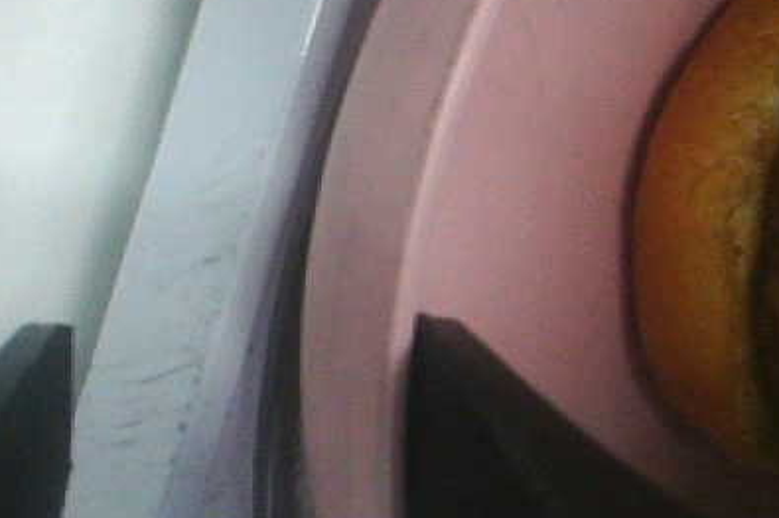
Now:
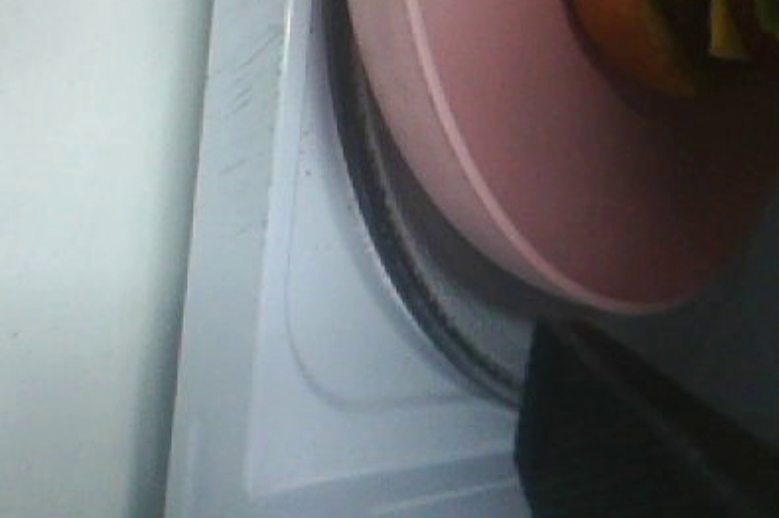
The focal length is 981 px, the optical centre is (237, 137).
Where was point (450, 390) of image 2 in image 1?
out of view
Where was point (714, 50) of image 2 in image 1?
out of view
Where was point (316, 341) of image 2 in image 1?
out of view
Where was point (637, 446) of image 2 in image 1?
on the gripper
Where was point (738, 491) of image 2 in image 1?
on the gripper
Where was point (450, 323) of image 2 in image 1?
out of view
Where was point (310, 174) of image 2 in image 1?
out of view
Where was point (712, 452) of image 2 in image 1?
on the gripper
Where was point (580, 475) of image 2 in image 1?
on the gripper
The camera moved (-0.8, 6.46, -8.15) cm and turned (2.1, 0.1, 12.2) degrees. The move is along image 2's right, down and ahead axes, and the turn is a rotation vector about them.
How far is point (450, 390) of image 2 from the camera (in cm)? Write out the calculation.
Same point in image 1: out of view, so can't triangulate
Depth ≈ 27.3 cm
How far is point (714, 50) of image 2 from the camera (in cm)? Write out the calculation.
Same point in image 1: out of view, so can't triangulate
Depth ≈ 25.2 cm
